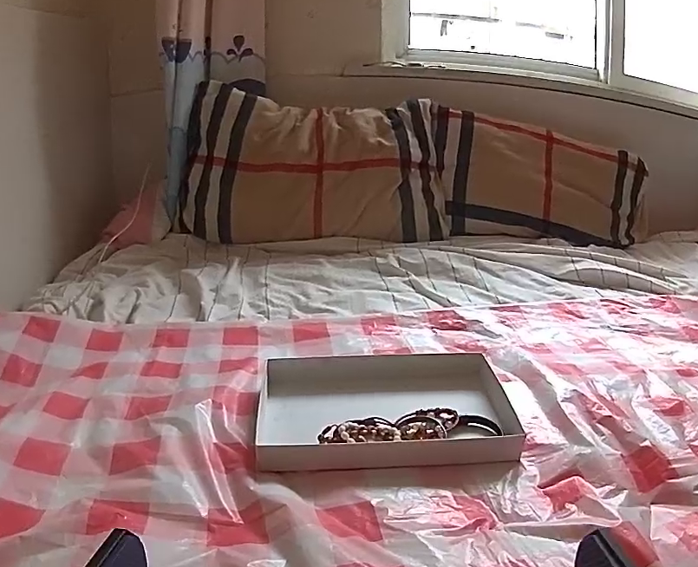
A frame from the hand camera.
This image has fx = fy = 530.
nearest pick (the spot at pixel x=435, y=19, the spot at pixel x=258, y=262)	the spot at pixel x=258, y=262
distance the spot at pixel x=236, y=109 to the spot at pixel x=412, y=257	54 cm
range to the spot at pixel x=602, y=159	128 cm
the spot at pixel x=258, y=262 ↔ the spot at pixel x=435, y=19 distance	95 cm
the spot at pixel x=449, y=198 or the spot at pixel x=616, y=472 in front	the spot at pixel x=616, y=472
